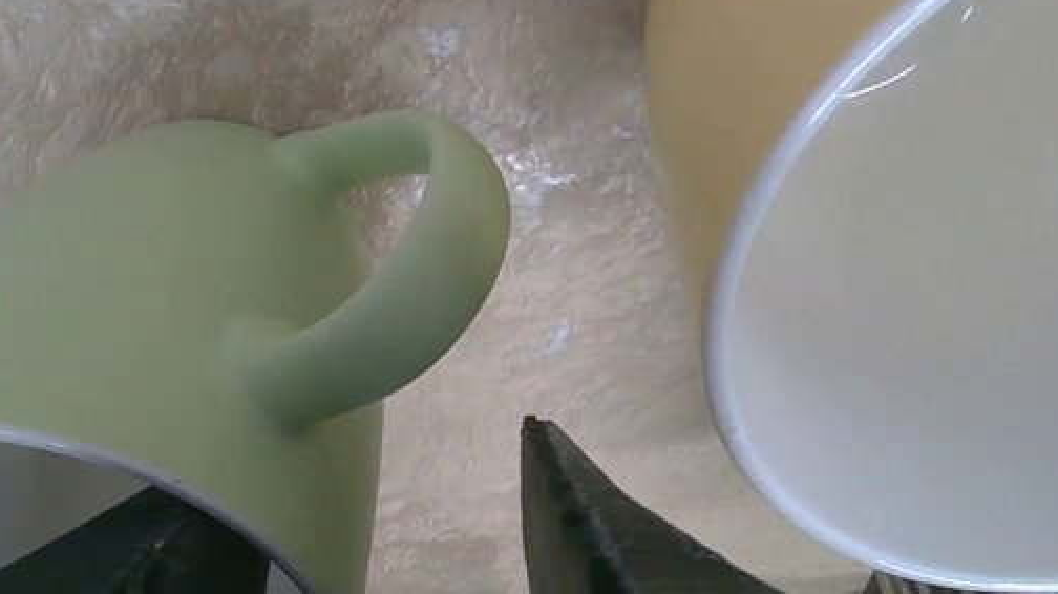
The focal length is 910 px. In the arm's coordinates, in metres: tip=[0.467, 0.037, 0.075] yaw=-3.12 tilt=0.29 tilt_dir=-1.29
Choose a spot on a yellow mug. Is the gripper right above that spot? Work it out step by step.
Yellow mug: at (985, 11)
Going straight down, the gripper lands at: (398, 430)
Gap right in the picture ≈ 0.097 m
Gap up in the picture ≈ 0.058 m
Picture right, in the arm's axes = (cos(yaw), sin(yaw)) = (cos(-3.12), sin(-3.12)) = (-1.000, -0.022)
Picture up, in the arm's axes = (-sin(yaw), cos(yaw)) = (0.022, -1.000)
Move = gap right × picture right + gap up × picture up = 0.097 × (-1.000, -0.022) + 0.058 × (0.022, -1.000) = (-0.096, -0.060) m
Target = tip + move = (0.467, 0.037) + (-0.096, -0.060) = (0.371, -0.023) m
Distance to move = √((-0.096)² + (-0.060)²) = 0.113 m
Lined up (within 0.02 m)? 0.113 ≥ 0.02, so no
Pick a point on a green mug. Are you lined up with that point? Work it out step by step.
Green mug: at (162, 338)
Going straight down, the gripper lands at: (398, 430)
Gap right in the picture ≈ -0.025 m
Gap up in the picture ≈ 0.036 m
Picture right, in the arm's axes = (cos(yaw), sin(yaw)) = (cos(-3.12), sin(-3.12)) = (-1.000, -0.022)
Picture up, in the arm's axes = (-sin(yaw), cos(yaw)) = (0.022, -1.000)
Move = gap right × picture right + gap up × picture up = -0.025 × (-1.000, -0.022) + 0.036 × (0.022, -1.000) = (0.026, -0.035) m
Target = tip + move = (0.467, 0.037) + (0.026, -0.035) = (0.493, 0.002) m
Distance to move = √(0.026² + (-0.035)²) = 0.044 m
Lined up (within 0.02 m)? 0.044 ≥ 0.02, so no
